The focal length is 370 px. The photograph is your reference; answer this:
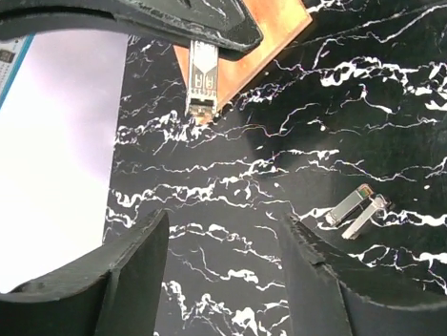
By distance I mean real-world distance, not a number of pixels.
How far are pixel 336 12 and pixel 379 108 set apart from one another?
0.453ft

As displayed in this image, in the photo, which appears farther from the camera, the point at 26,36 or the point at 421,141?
the point at 421,141

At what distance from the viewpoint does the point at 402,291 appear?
7.6 centimetres

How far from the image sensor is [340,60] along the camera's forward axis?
16.82 inches

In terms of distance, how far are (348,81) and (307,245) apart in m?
0.351

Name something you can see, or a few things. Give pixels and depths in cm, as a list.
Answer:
- held plug [201,83]: 17.2 cm

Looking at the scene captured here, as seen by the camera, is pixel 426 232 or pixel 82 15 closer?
pixel 82 15

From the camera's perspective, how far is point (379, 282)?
3.23 inches

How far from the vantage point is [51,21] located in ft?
0.566

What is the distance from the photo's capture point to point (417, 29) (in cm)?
37.0

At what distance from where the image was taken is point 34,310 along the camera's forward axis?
4.7 cm

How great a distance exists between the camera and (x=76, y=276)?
8.0 cm

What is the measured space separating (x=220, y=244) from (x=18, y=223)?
39.1 cm

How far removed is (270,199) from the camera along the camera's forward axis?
18.52 inches

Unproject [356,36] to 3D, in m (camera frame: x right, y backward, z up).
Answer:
(0.150, -0.417, 0.148)

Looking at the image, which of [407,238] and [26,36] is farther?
[407,238]

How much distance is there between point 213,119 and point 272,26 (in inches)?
6.19

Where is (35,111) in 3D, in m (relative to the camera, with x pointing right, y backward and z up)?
(-0.347, -0.691, 0.105)
